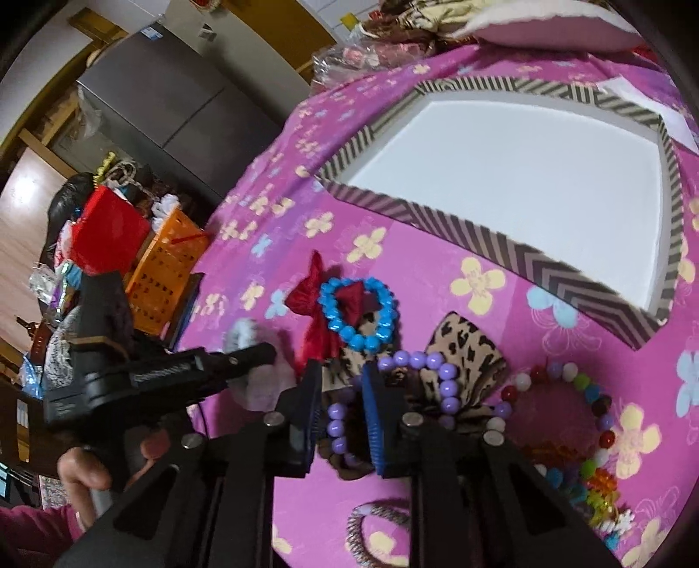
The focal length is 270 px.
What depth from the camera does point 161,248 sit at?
46.6 centimetres

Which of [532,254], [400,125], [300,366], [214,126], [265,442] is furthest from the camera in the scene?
[214,126]

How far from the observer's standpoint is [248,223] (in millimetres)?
438

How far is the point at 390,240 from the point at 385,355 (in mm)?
104

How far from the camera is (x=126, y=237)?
1.381 feet

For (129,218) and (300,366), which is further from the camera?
(129,218)

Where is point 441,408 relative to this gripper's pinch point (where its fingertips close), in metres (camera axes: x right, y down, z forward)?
(0.049, 0.016, -0.014)

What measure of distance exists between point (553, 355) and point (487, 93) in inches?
12.02

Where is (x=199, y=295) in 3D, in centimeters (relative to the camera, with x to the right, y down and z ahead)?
(-24.8, -0.7, 43.7)

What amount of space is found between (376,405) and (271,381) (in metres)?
0.114

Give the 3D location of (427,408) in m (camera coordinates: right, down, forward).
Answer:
(0.045, 0.055, 0.121)

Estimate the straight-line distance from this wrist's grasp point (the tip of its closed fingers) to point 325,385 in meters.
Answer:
0.039

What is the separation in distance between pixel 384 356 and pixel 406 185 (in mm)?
168

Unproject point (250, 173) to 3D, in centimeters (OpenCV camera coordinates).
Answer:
(-24.5, -35.2, 66.6)

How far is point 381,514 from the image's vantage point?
10.5 cm

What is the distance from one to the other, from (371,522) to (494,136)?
333 millimetres

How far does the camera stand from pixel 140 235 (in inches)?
17.57

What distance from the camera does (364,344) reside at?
16.0 centimetres

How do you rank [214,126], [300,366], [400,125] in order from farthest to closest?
[214,126], [400,125], [300,366]

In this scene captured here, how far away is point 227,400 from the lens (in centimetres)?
24.8

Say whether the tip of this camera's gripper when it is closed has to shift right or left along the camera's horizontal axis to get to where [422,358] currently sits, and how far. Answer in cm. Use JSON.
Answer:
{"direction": "right", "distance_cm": 4.3}

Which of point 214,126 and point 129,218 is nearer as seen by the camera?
point 129,218

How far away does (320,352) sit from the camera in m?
0.181

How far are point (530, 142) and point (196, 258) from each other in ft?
2.007

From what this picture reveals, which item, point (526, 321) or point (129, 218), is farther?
point (129, 218)

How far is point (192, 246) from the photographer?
1.689 feet

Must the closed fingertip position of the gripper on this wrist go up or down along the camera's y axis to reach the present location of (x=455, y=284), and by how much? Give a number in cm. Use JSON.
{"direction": "up", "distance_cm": 4.6}
